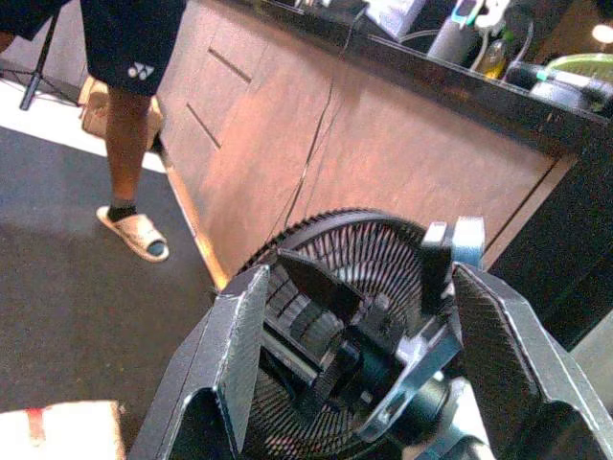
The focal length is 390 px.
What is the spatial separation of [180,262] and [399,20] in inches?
45.15

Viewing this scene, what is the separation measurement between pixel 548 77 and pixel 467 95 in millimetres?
121

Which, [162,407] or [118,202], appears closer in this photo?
[162,407]

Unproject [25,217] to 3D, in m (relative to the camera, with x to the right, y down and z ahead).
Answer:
(-0.754, -0.033, 1.037)

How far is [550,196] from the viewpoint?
21.81 inches

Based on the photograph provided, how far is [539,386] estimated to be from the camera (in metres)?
0.068

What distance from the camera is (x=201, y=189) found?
1406mm

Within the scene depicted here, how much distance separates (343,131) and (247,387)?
87.9 cm

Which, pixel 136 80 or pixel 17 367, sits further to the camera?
pixel 136 80

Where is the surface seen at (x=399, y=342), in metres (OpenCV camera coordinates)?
(0.045, 0.056, 0.191)

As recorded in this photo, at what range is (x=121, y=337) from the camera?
34.81 inches

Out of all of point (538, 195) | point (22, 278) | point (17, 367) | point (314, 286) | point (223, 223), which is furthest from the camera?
point (223, 223)

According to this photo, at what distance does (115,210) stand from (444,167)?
36.93 inches

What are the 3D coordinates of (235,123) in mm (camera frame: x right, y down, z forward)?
(-247, -355, 1306)

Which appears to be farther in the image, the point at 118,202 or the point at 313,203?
the point at 118,202

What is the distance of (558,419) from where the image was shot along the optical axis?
68 millimetres

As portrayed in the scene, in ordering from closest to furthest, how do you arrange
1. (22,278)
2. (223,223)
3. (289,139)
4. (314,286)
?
(314,286) → (22,278) → (289,139) → (223,223)

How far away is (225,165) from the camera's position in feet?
4.292

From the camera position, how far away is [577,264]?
1.680ft

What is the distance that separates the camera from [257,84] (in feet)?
4.077

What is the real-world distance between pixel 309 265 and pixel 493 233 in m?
0.468

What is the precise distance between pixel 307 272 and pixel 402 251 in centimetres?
20.7

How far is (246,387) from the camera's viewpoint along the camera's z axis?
8.6 centimetres
